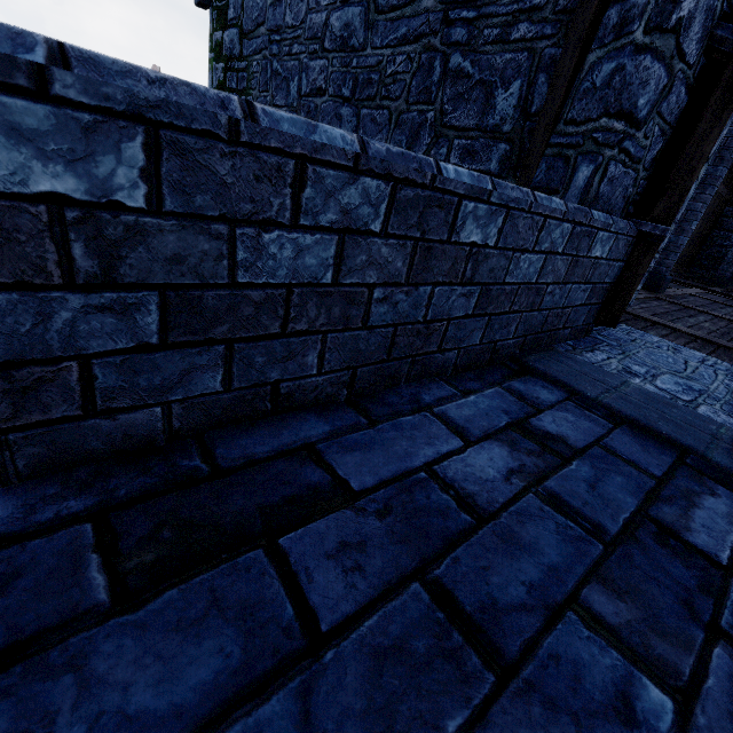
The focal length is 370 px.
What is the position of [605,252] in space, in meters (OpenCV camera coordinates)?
(1.78, -0.85, 2.72)

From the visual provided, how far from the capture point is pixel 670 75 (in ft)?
7.54

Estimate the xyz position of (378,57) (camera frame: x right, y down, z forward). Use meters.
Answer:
(0.13, -3.23, 3.84)

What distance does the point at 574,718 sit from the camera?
2.53ft

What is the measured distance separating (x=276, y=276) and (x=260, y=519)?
0.74 metres

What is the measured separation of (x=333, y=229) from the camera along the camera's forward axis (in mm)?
1225

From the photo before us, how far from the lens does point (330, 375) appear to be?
1541mm

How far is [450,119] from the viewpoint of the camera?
329cm

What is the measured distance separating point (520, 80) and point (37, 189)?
3295 millimetres

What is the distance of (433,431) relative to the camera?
1.60m

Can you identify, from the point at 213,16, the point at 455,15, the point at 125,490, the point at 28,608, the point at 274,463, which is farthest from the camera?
the point at 213,16

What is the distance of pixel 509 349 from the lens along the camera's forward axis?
8.18 feet

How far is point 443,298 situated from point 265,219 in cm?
98

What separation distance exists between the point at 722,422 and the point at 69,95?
3.28 metres

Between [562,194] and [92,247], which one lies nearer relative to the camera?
[92,247]

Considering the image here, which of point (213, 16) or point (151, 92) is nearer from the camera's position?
point (151, 92)

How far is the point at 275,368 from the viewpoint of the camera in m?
1.35

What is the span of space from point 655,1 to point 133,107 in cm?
282

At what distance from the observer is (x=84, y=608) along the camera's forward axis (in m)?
0.77

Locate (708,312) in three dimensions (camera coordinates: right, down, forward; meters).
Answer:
(6.18, -0.98, 6.63)

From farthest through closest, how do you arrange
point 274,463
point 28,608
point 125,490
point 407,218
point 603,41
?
point 603,41, point 407,218, point 274,463, point 125,490, point 28,608

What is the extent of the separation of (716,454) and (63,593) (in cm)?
264

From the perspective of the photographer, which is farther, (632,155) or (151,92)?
(632,155)
